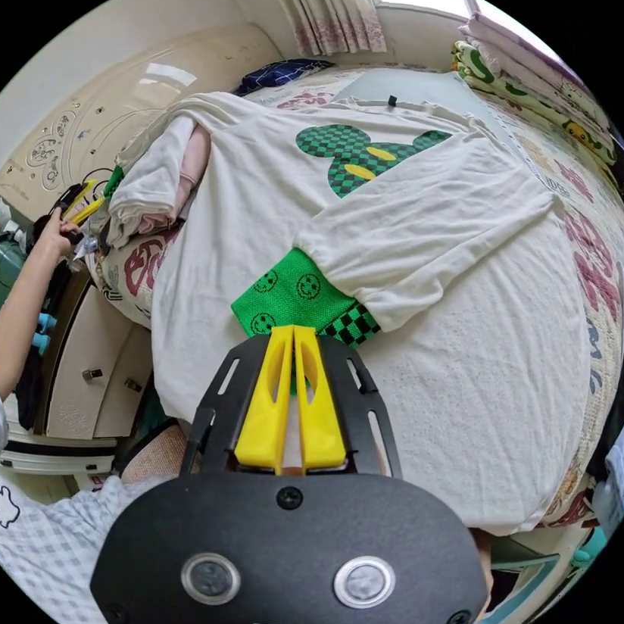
The spot at pixel (129, 179) is further than the spot at pixel (428, 310) by how much?
A: 8.4in
B: 2.2in
C: 4.3in
C
Need depth of the spot at pixel (321, 182) from the camera.
A: 62.1in
B: 37.5in
C: 22.7in
D: 13.7in
D
What's the camera's distance to the spot at pixel (155, 323)?
A: 34.1in
B: 20.5in
C: 7.4in
D: 12.4in
D
How far off is the spot at pixel (429, 220) from whoever took this picture?
A: 7.0in
B: 10.8in
B
Is the spot at pixel (338, 185) nearer than 20in to the camera or not?
A: Yes
B: No
A
Distance between the spot at pixel (429, 220) and the spot at pixel (296, 226) please
A: 7.8in
B: 5.5in
C: 2.7in
D: 3.8in
A
